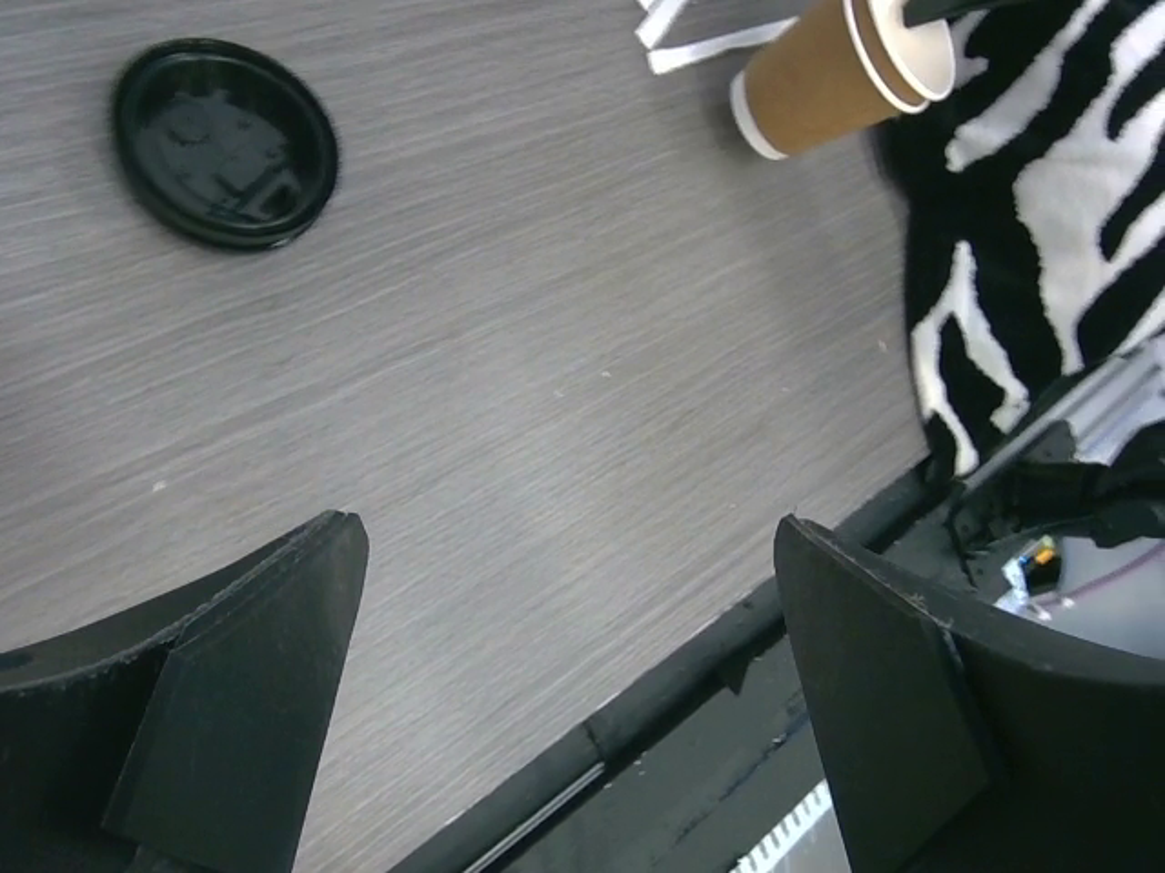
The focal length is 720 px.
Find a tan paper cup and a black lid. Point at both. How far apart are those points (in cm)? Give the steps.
Tan paper cup: at (847, 68), depth ~ 39.5 cm
Black lid: at (228, 153), depth ~ 31.9 cm
Offset in the image plane ~ 31.7 cm
Depth offset = 39.5 - 31.9 = 7.6 cm
Distance = sqrt(offset in the image plane**2 + depth offset**2) = sqrt(31.7**2 + 7.6**2) = 32.6 cm
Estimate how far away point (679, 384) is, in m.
0.454
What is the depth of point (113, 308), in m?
0.307
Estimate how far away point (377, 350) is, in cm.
36.2
